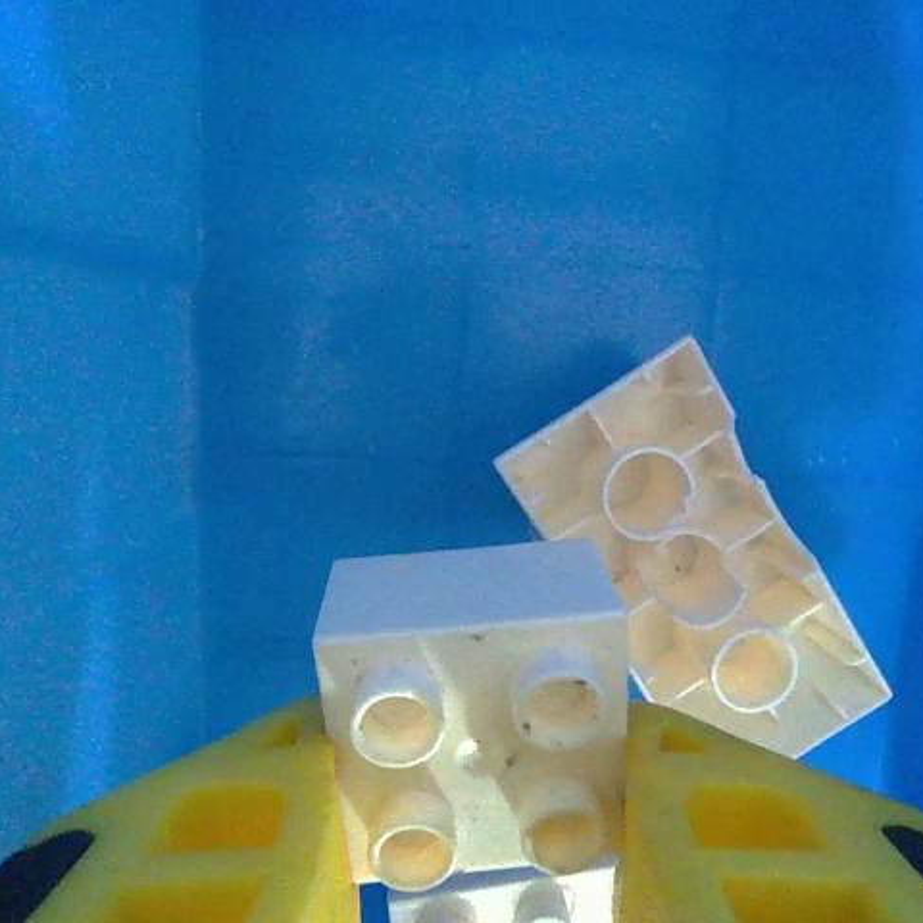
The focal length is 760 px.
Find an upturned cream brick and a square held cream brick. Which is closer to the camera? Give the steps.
Upturned cream brick: pixel (691, 577), depth: about 10.8 cm
Square held cream brick: pixel (470, 693), depth: about 7.2 cm
Depths: 7.2 < 10.8
Closer to the camera: square held cream brick
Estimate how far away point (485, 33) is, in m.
0.114
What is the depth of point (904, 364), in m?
0.128
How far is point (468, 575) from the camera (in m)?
0.083
